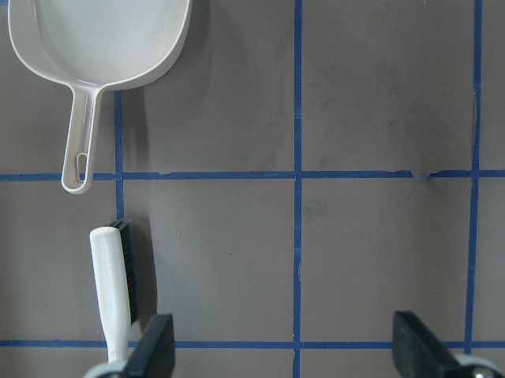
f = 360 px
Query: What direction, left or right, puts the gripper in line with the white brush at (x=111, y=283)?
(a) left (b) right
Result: (a) left
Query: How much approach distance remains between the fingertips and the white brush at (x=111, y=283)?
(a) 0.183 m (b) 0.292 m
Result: (b) 0.292 m
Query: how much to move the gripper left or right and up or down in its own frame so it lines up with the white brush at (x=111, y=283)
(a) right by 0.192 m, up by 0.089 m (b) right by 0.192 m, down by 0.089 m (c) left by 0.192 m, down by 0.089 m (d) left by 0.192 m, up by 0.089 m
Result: (c) left by 0.192 m, down by 0.089 m
